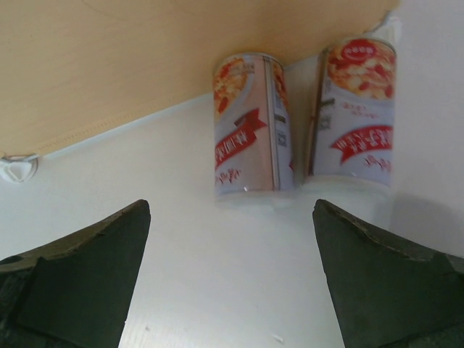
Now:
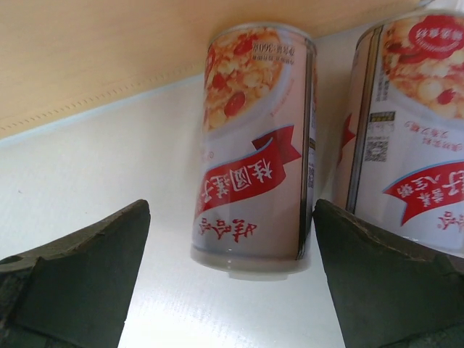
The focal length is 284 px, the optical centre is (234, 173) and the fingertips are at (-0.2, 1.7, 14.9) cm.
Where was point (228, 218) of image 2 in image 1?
[225, 171]
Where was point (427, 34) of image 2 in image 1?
[351, 51]
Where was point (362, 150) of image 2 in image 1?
[317, 124]
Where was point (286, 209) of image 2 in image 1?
[260, 159]
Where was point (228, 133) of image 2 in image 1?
[221, 122]
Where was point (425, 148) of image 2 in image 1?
[353, 117]
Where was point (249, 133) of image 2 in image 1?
[232, 118]
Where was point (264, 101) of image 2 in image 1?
[238, 98]
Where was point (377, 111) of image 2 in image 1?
[325, 99]
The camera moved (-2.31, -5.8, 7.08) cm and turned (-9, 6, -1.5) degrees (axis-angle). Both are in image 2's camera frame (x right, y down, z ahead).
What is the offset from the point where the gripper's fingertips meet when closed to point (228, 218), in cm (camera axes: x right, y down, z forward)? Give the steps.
Same point in image 1: (225, 171)
Lens distortion: small
Without the rotation = (225, 171) rotated by (9, -6, 1.5) degrees = (195, 125)
Parallax in y = 125 − 218 = -93 px
Pixels from centre = 125 − 173 = -48 px
Depth = (focal length × move down − pixels from centre × move ahead) / parallax = (284 × (-5.8) − (-48) × 7.08) / (-93) = (-1647.2 − (-339.84)) / (-93) = -1307.36 / (-93) = 14.1 cm
Right of the camera = (x − centre x) × depth / focal length = (228 − 234) × 14.1 / 284 = -0.3 cm
Down from the camera = (y − centre y) × depth / focal length = (218 − 173) × 14.1 / 284 = 2.2 cm
Offset = (right, down, depth) − fingertips = (-0.3, 2.2, 14.1) − (-0.2, 1.7, 14.9) = (-0.1, 0.5, -0.8) cm
Between the fingers? yes
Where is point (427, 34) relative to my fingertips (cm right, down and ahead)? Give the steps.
Same point in image 1: (351, 51)
Lens distortion: small
Without the rotation = (351, 51) rotated by (9, -6, 1.5) degrees = (329, 3)
Parallax in x = 329 − 427 = -98 px
Pixels from centre = 329 − 234 = 95 px
Depth = (focal length × move right − pixels from centre × move ahead) / parallax = (284 × (-2.31) − 95 × 7.08) / (-98) = (-656.04 − 672.6) / (-98) = -1328.64 / (-98) = 13.6 cm
Right of the camera ≈ 9.4 cm
Down from the camera ≈ -6.8 cm
Offset = (right, down, depth) − fingertips = (9.4, -6.8, 13.6) − (-0.2, 1.7, 14.9) = (9.6, -8.5, -1.3) cm
Between the fingers? no
